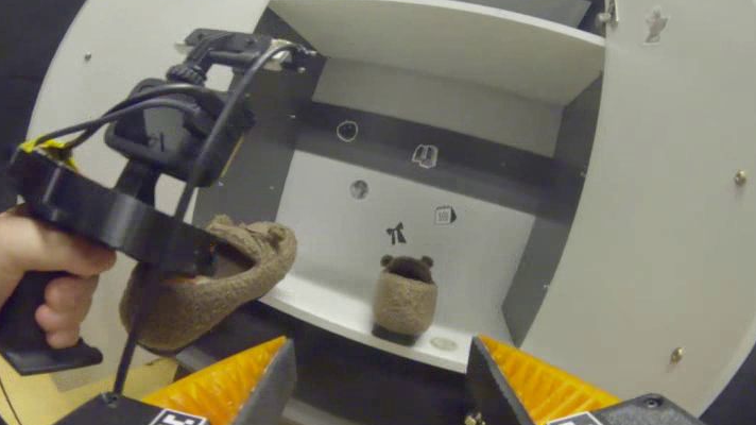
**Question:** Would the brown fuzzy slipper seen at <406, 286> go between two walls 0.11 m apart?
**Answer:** Yes.

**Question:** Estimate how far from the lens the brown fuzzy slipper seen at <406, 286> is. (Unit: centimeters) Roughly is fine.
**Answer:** Maybe 36 cm.

